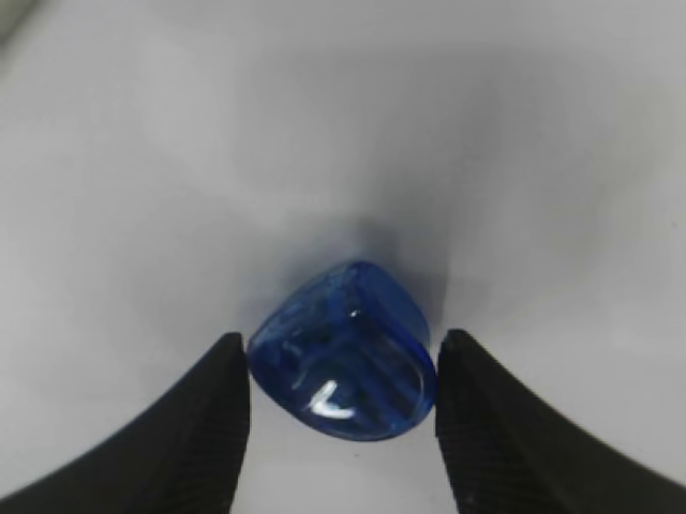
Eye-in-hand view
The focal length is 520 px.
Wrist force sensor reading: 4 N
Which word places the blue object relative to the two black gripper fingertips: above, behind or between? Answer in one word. between
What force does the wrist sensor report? 4 N
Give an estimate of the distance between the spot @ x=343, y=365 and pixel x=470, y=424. 3.1 centimetres
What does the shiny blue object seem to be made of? glossy plastic or glass
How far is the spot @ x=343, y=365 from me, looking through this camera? 11.6 centimetres
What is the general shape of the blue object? a rounded, lopsided blob
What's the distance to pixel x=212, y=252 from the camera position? 12.1 centimetres
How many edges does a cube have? twelve
